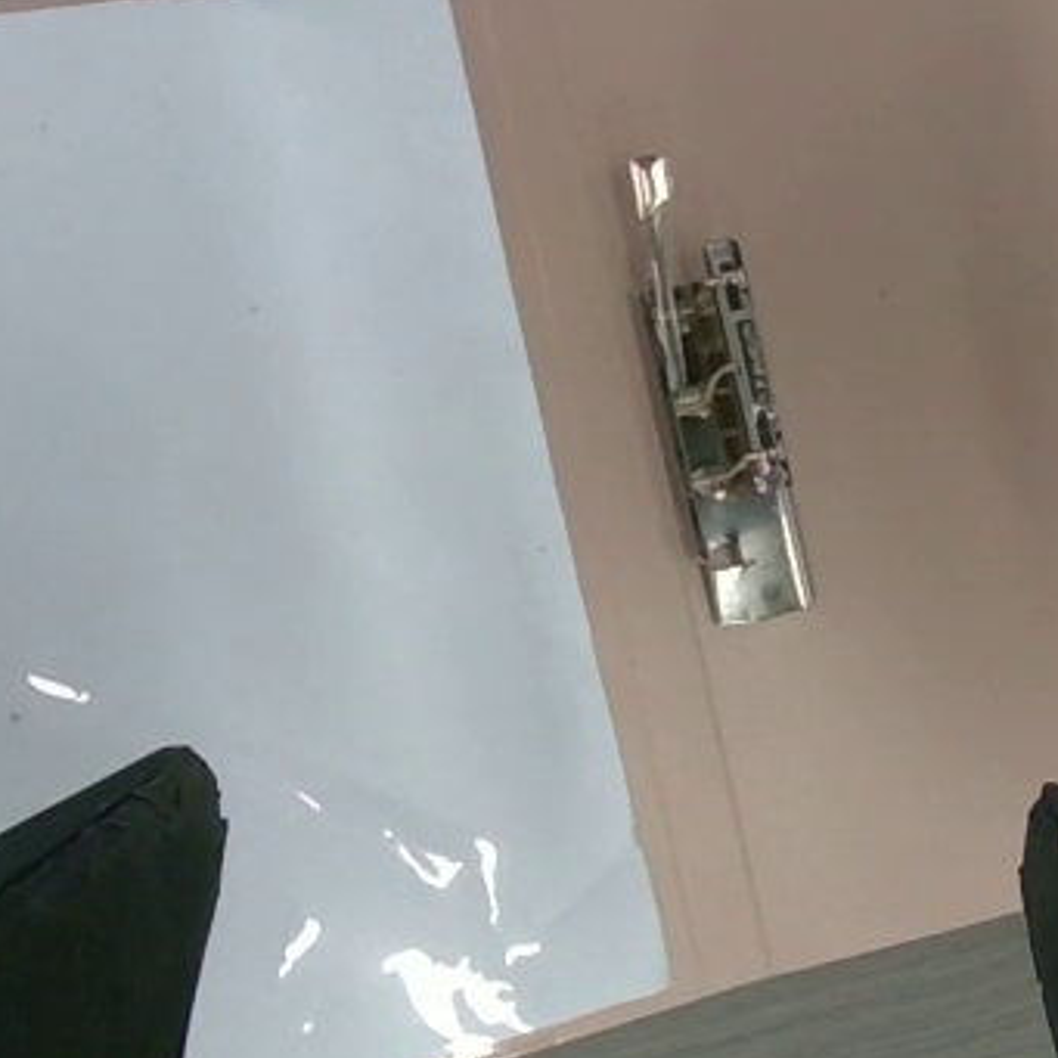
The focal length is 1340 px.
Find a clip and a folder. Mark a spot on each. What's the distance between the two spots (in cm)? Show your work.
Clip: at (721, 414), depth ≈ 38.5 cm
Folder: at (938, 103), depth ≈ 40.6 cm
Difference across the image ≈ 11.9 cm
Depth difference = 40.6 - 38.5 = 2.1 cm
Total distance = √(difference across the image² + depth difference²) = √(11.9² + 2.1²) = 12.1 cm
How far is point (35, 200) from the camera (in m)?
0.35
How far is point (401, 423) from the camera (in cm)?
37.6
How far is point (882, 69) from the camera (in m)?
0.40
